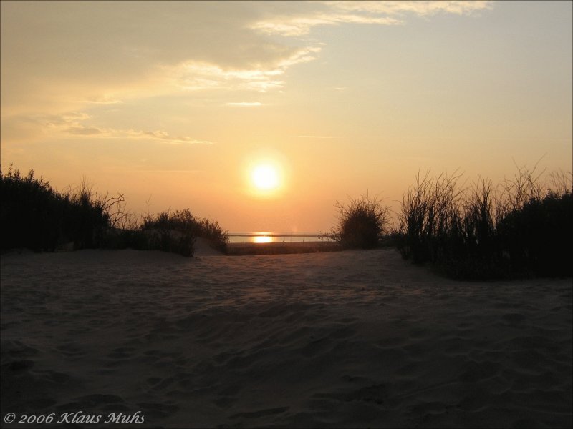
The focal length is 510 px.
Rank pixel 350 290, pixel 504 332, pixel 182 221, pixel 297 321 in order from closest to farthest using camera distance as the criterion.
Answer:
pixel 504 332
pixel 297 321
pixel 350 290
pixel 182 221

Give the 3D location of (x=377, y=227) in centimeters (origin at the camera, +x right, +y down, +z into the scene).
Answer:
(361, 50, 2023)

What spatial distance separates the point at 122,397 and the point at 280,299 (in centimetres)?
355

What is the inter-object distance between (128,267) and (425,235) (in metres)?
7.64

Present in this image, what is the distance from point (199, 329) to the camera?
7133 millimetres

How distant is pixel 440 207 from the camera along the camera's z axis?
42.0ft

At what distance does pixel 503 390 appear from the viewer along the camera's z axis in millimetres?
4684

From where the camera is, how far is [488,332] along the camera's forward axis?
5848 mm

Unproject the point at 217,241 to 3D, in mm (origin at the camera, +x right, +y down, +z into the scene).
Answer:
(-3041, 1182, 22531)

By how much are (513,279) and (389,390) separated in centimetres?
646

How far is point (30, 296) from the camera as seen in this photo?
30.4ft

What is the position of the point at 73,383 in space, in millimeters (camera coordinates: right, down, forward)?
(-2223, 1767, 5344)

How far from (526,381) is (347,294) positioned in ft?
13.3

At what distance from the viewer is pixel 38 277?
11344mm

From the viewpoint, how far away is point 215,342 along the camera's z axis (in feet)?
21.6

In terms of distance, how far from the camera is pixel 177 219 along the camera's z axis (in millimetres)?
22500

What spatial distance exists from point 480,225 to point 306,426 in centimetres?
849

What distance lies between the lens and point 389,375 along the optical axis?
5.07 meters

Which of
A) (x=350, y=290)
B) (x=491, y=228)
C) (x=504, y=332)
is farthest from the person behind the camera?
(x=491, y=228)

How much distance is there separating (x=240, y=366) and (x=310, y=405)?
52.4 inches

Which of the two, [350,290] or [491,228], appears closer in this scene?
[350,290]

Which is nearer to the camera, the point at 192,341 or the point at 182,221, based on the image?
the point at 192,341

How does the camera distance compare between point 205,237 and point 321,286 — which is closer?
point 321,286
